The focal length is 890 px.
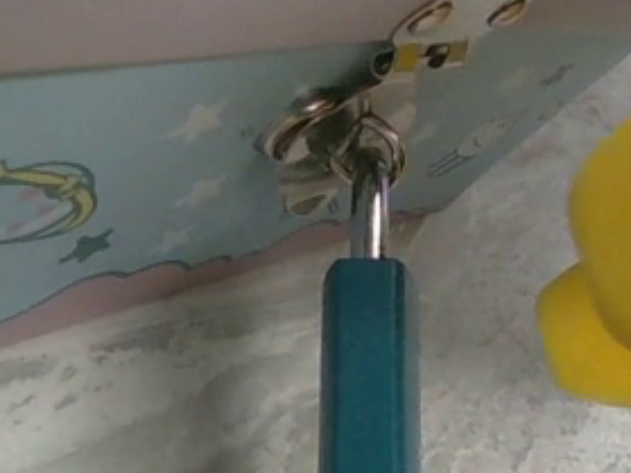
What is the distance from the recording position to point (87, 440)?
4.44 inches

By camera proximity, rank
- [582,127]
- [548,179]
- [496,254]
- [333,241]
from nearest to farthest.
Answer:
[333,241] < [496,254] < [548,179] < [582,127]

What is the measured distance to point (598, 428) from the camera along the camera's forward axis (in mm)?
178

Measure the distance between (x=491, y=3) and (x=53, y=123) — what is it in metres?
0.048

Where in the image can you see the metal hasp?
(437,32)

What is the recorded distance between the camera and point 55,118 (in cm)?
7.2

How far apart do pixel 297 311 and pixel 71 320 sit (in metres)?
0.042

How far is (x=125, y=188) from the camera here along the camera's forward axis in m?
0.091

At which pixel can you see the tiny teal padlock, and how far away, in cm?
[367, 383], 9.2 cm

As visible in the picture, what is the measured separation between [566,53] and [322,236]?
0.049 metres

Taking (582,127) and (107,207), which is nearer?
(107,207)

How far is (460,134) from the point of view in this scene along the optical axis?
135 mm

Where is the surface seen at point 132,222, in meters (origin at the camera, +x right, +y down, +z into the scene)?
(-0.020, -0.001, 0.099)

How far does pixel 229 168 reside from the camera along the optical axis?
10.0 cm

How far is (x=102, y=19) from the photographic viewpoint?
0.208 feet

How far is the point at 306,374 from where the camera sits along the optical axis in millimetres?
141

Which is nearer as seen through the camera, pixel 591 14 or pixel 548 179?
pixel 591 14

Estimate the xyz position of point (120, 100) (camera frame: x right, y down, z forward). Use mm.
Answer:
(-16, -11, 75)

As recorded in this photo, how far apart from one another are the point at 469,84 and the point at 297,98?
0.032 meters
